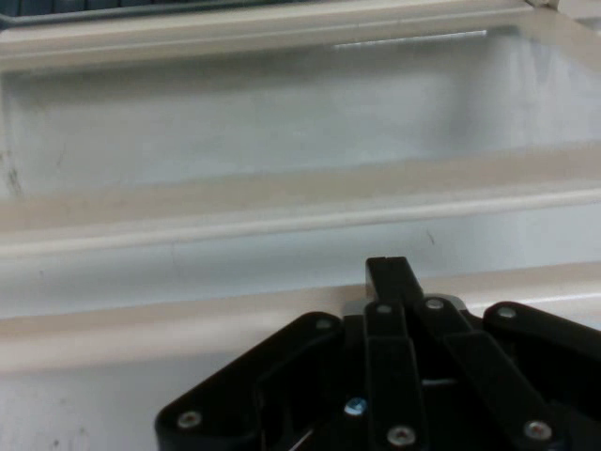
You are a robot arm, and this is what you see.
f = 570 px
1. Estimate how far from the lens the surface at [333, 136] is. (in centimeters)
39.7
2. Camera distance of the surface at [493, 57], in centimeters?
39.7
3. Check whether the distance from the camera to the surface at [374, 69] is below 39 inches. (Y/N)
Y
